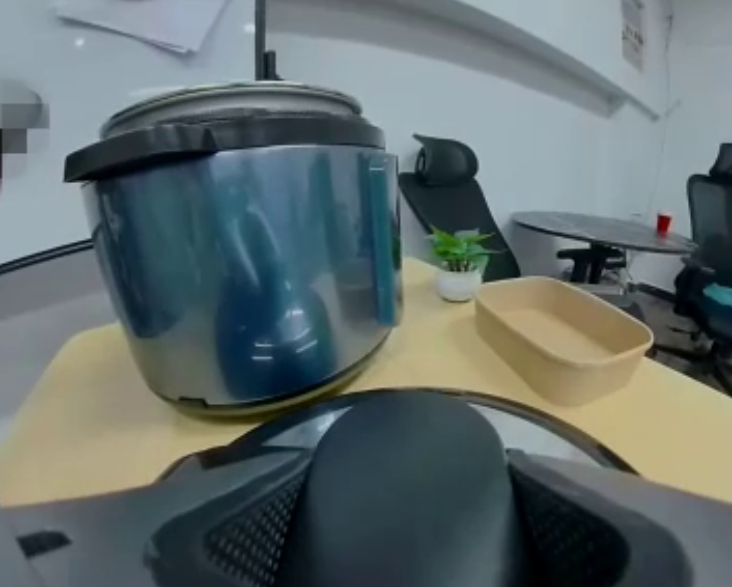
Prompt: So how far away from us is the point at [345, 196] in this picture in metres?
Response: 0.192

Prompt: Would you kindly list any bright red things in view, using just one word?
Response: Cup

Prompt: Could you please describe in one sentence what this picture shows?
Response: A shiny blue-grey cooker stands on a pale yellow table beside a small potted plant and an empty tan container, with black office chairs and a dark round table in the background.

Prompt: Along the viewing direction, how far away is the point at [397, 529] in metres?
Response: 0.068

